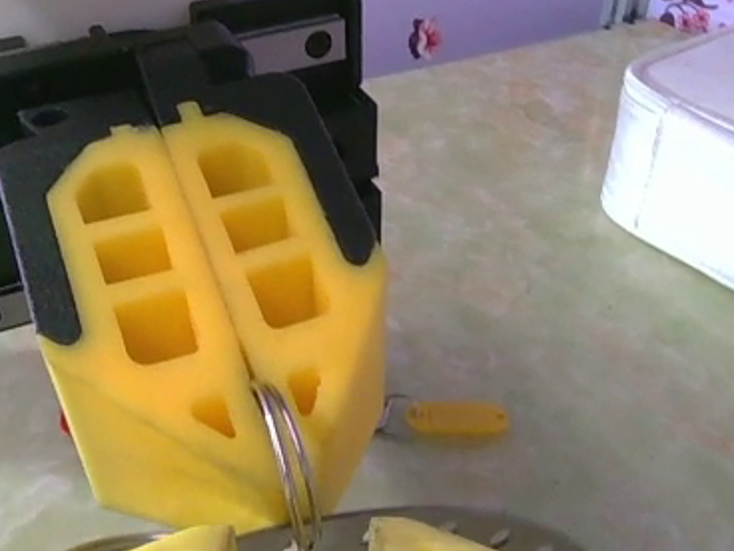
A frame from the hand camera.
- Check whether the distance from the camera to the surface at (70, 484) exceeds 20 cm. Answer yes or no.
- yes
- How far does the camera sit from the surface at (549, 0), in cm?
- approximately 83.4 cm
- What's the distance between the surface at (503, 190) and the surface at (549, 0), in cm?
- approximately 38.1 cm
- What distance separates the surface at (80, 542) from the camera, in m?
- approximately 0.329 m
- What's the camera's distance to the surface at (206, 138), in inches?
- approximately 4.8 in
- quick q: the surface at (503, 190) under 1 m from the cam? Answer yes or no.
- yes
